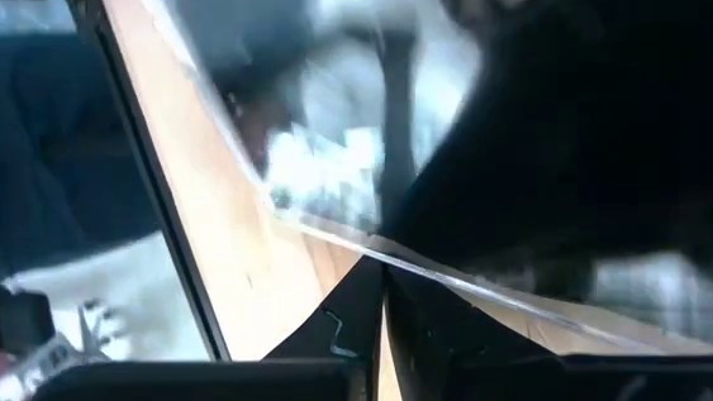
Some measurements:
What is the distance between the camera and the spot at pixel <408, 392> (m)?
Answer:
0.09 m
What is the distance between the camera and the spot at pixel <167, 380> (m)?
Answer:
0.03 m
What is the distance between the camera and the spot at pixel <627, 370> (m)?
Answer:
0.03 m
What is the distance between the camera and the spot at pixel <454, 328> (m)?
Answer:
0.07 m
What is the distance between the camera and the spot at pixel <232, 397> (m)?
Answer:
0.03 m
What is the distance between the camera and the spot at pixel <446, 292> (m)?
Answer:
0.08 m
